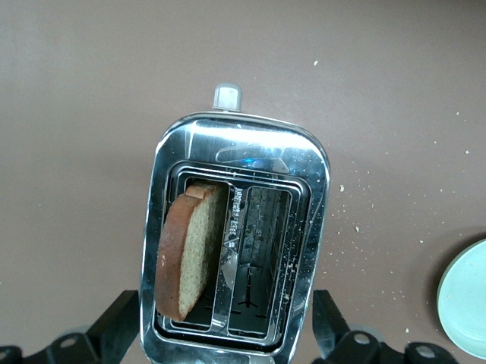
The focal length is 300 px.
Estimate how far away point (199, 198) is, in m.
0.231
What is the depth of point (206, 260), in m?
0.276
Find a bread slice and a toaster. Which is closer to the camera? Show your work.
Bread slice: pixel (191, 235), depth ≈ 22.0 cm
Toaster: pixel (245, 320), depth ≈ 28.3 cm
Depths: 22.0 < 28.3
Answer: bread slice
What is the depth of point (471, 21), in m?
0.385
